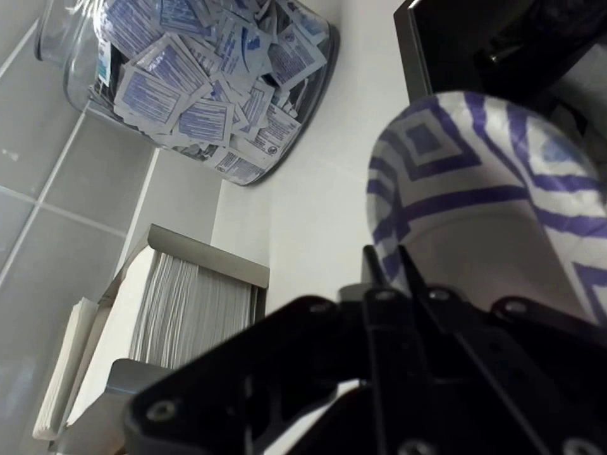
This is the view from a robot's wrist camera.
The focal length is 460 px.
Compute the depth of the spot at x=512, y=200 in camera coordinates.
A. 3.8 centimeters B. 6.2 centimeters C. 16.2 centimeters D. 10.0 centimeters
C
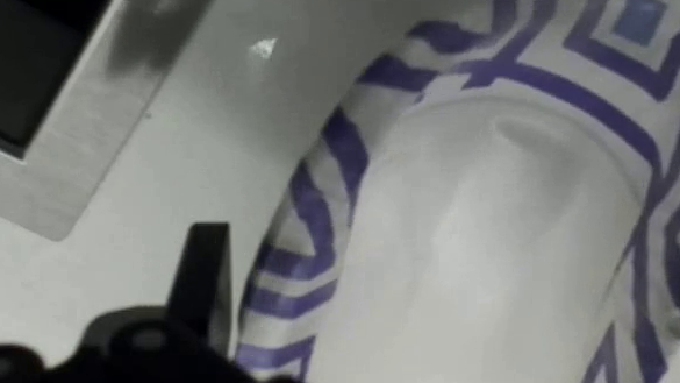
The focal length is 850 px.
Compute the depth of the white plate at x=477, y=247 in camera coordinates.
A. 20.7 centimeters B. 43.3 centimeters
A
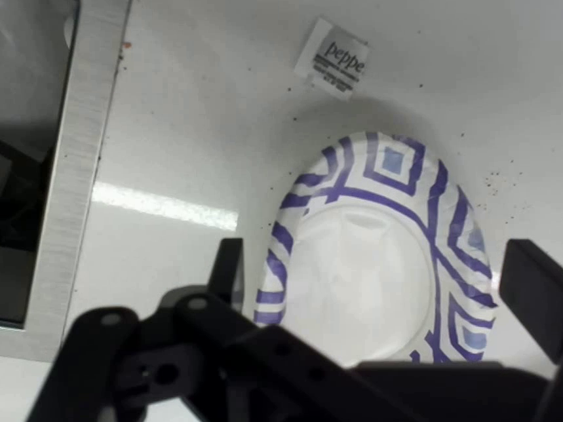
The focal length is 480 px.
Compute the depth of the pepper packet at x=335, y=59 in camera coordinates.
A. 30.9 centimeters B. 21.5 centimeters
B
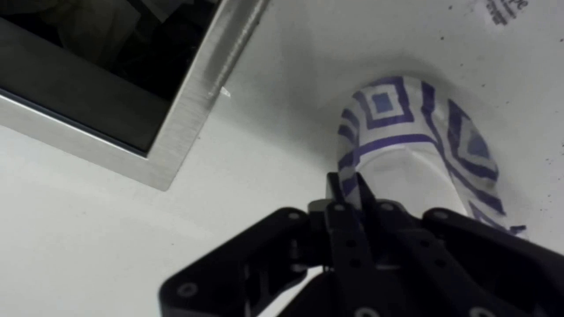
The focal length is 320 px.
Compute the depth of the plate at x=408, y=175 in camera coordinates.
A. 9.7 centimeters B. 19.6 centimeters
B
